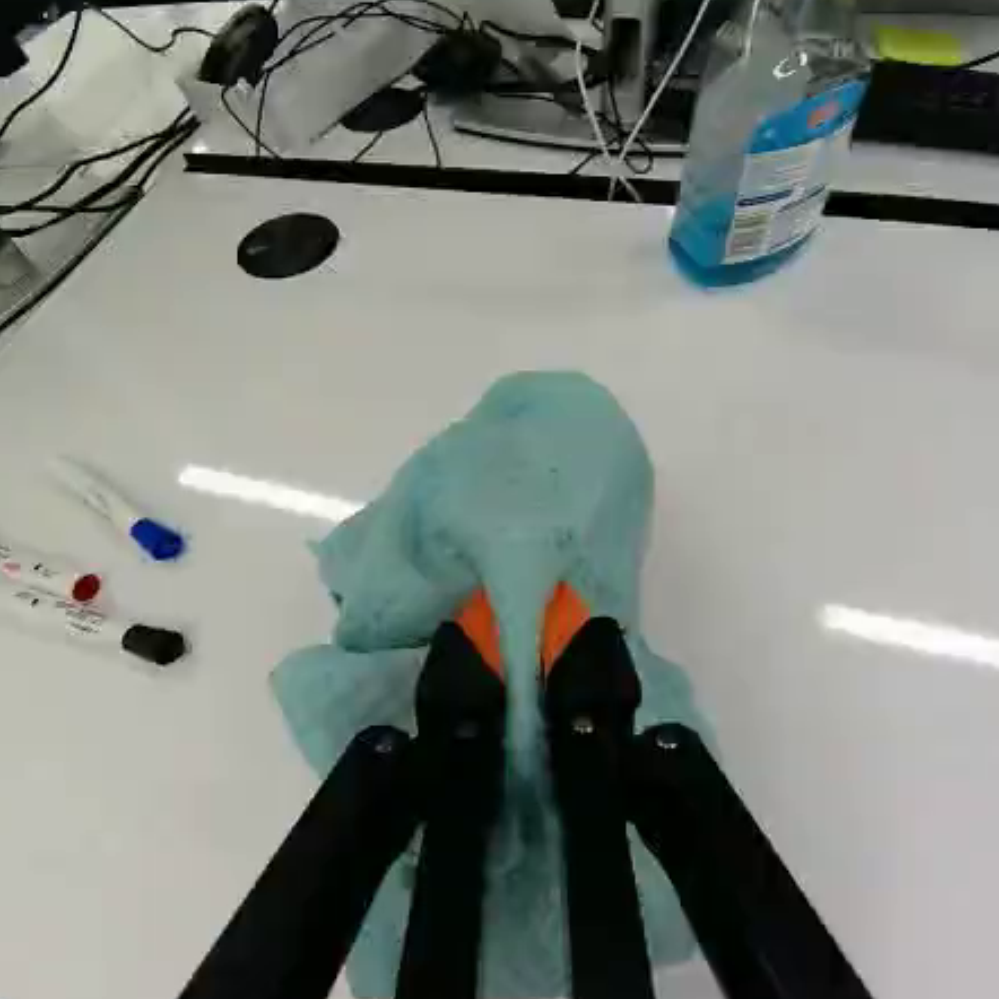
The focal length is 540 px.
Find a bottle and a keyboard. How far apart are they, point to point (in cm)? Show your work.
Bottle: pixel (783, 84), depth ≈ 30.0 cm
Keyboard: pixel (918, 105), depth ≈ 44.6 cm
Gap in the image plane ≈ 21.6 cm
Depth gap = 44.6 - 30.0 = 14.6 cm
Total distance = sqrt(gap in the image plane^2 + depth gap^2) = sqrt(21.6^2 + 14.6^2) = 26.1 cm
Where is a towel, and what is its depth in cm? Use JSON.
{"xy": [527, 500], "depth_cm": 14.9}
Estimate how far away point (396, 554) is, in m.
0.158
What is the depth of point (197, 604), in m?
0.305
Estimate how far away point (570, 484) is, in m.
0.155
